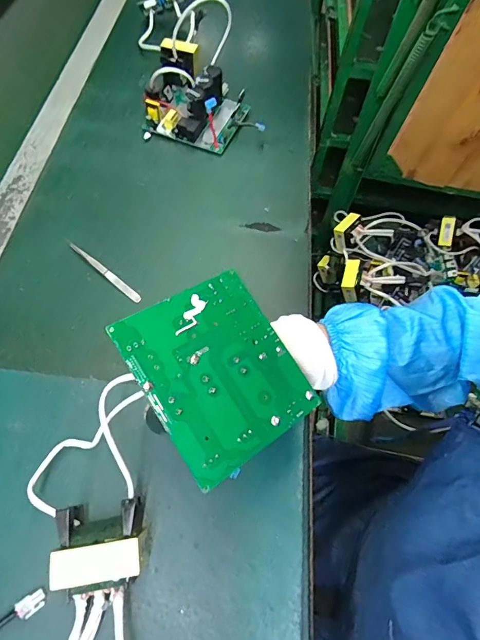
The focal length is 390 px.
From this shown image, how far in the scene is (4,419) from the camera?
0.40 meters

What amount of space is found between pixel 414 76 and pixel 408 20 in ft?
0.28

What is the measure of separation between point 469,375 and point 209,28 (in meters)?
0.76

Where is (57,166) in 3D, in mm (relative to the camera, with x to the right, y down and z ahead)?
(-266, -224, 576)

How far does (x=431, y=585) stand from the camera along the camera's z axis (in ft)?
0.74

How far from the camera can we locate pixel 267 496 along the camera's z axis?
374mm

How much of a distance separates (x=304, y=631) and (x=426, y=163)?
738 millimetres

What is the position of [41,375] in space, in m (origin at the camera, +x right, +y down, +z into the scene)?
(-0.213, 0.059, 0.423)

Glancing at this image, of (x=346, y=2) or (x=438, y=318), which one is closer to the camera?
(x=438, y=318)

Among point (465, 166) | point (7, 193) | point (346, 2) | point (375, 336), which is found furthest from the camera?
point (346, 2)

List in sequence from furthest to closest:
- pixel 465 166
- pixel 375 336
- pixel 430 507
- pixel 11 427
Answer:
1. pixel 465 166
2. pixel 11 427
3. pixel 375 336
4. pixel 430 507

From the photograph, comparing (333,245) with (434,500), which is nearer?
(434,500)

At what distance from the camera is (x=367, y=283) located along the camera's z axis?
2.475ft

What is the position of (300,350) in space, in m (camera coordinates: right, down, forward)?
(0.057, 0.029, 0.368)

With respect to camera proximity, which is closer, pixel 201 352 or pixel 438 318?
pixel 201 352

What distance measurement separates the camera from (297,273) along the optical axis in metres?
0.51

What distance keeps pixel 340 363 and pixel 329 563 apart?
22.7 centimetres

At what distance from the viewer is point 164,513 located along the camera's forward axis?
0.36 meters

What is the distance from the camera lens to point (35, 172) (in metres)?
0.57

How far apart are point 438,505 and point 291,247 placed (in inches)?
14.08

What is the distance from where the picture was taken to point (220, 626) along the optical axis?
324 millimetres

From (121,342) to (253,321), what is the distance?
110 millimetres

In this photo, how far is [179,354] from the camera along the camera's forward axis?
0.30 metres
